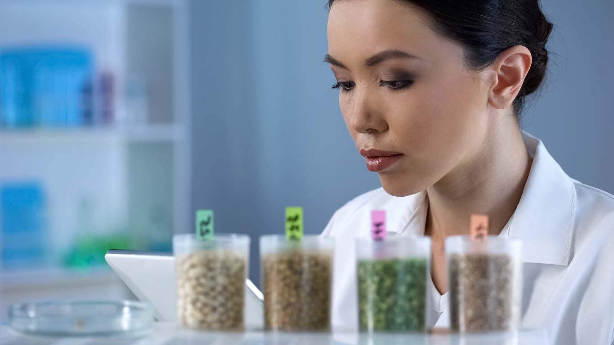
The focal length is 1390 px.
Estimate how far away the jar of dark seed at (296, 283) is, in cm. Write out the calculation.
Endpoints: (304, 235), (304, 332)
True span: about 6.0 cm
Span in the image = 332 - 235 = 97 px
Distance from the camera = focal length * true span / span in the image = 1390 * 6.0 / 97 = 86.0 cm
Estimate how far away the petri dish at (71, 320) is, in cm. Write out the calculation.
Endpoints: (7, 317), (153, 317)
True span: about 9.1 cm
Span in the image = 153 - 7 = 146 px
Distance from the camera = focal length * true span / span in the image = 1390 * 9.1 / 146 = 86.6 cm
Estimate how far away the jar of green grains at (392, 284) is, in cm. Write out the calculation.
Endpoints: (392, 236), (392, 333)
True span: about 5.9 cm
Span in the image = 333 - 236 = 97 px
Distance from the camera = focal length * true span / span in the image = 1390 * 5.9 / 97 = 84.5 cm
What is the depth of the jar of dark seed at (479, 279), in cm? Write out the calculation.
Endpoints: (487, 236), (487, 333)
True span: about 5.9 cm
Span in the image = 333 - 236 = 97 px
Distance from the camera = focal length * true span / span in the image = 1390 * 5.9 / 97 = 84.5 cm
